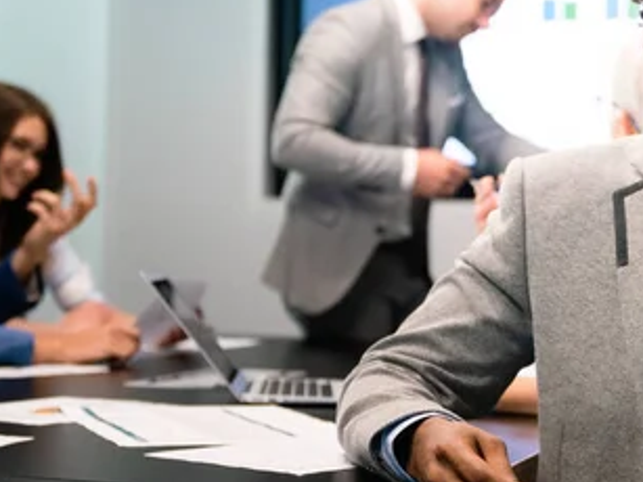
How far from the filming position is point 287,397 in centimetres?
234

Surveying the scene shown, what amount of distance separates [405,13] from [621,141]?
294 cm

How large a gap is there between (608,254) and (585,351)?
115mm

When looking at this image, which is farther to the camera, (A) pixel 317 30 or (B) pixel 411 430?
(A) pixel 317 30

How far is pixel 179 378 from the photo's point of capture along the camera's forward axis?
108 inches

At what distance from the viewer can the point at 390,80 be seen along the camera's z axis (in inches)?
180

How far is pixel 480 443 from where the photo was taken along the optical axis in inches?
58.0

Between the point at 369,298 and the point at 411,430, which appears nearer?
the point at 411,430

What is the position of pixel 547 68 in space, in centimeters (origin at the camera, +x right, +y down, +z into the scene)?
(72, -55, 449)

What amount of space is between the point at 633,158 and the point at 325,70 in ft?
9.79

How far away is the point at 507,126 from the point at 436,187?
303 mm

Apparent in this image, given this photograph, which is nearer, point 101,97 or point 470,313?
point 470,313

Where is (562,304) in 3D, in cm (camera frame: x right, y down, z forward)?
(28, 7, 162)

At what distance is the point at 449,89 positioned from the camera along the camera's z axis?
15.1 ft

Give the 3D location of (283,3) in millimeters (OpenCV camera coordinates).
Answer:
(-130, -826, 4945)

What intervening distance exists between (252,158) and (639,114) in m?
1.79

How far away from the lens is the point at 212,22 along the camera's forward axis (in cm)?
506

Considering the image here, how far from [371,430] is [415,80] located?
310 centimetres

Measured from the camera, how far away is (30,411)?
2.11m

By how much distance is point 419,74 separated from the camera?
4589 mm

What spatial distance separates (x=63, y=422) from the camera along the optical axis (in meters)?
2.01
